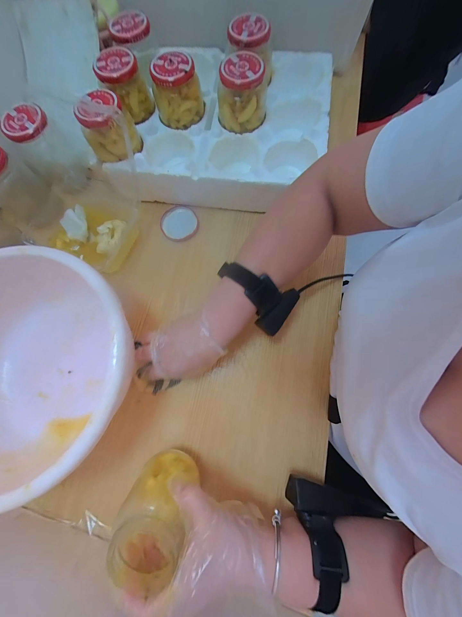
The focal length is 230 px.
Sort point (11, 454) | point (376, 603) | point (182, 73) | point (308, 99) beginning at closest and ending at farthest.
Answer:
point (376, 603) → point (11, 454) → point (182, 73) → point (308, 99)

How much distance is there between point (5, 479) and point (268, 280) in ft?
1.286

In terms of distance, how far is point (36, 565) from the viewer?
358 millimetres

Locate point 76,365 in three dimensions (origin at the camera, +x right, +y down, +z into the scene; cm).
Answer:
(-25.7, 9.4, 38.1)

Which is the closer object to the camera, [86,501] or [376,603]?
[376,603]

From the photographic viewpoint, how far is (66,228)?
1.411 ft

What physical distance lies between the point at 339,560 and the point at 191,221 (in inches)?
20.09

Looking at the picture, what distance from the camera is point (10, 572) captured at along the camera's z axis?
0.340 m

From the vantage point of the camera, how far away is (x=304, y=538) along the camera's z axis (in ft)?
0.842

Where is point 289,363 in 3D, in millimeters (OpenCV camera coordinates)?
(94, 89, 371)

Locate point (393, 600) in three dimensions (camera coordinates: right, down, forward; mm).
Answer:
(156, 279, 220)

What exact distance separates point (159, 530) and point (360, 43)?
95.1 cm

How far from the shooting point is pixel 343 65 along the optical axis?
1.717 feet

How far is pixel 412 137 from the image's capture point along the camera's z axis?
18.9cm

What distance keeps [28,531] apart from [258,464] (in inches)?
16.44

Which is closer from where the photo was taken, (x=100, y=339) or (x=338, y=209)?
(x=338, y=209)

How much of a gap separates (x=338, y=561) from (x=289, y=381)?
0.642 feet

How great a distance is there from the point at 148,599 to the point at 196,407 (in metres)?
0.195

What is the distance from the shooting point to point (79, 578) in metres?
0.349

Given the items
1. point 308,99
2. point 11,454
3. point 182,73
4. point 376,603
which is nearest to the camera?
point 376,603

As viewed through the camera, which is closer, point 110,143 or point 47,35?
point 110,143

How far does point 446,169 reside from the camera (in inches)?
7.02

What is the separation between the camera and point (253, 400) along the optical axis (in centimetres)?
37.1
